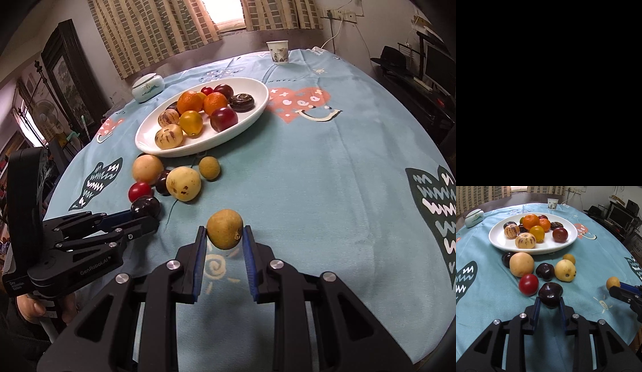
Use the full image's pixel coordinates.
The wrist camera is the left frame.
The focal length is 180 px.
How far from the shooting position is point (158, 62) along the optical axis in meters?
1.047

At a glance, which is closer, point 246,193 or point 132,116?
point 246,193

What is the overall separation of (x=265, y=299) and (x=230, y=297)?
7.0cm

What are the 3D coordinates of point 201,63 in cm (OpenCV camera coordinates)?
(-18.1, -90.4, 104.3)

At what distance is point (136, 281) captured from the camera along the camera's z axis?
6.6 cm

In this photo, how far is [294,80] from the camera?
0.335 m

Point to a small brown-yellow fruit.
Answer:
[225, 228]

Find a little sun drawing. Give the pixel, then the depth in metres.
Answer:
[216,266], 0.142 metres

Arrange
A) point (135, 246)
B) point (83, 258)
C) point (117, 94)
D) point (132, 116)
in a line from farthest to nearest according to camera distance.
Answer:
point (117, 94) → point (132, 116) → point (135, 246) → point (83, 258)

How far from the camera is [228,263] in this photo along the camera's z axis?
5.58 inches

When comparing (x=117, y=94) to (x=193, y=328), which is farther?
(x=117, y=94)

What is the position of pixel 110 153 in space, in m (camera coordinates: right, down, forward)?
(-0.290, -0.083, 0.365)

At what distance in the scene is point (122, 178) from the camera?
0.902 feet

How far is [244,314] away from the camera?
0.108 meters

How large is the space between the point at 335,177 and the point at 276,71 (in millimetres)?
390

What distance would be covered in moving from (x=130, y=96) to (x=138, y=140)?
147.5 cm

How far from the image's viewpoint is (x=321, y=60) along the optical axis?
393 millimetres

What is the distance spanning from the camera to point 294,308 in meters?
0.049

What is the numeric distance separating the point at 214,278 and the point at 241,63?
0.666 meters
